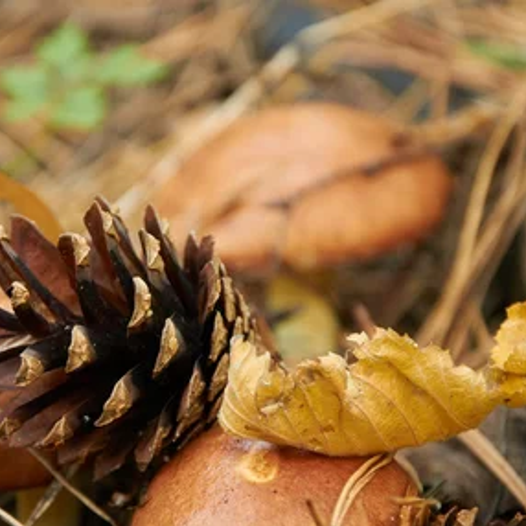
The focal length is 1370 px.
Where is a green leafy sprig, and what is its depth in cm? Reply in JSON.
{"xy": [74, 80], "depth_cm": 38.9}
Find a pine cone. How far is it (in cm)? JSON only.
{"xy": [100, 339], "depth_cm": 22.7}
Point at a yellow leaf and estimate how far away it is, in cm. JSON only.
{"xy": [368, 396], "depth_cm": 20.7}
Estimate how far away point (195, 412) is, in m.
0.225
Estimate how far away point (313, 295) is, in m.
0.321
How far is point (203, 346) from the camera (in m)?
0.231
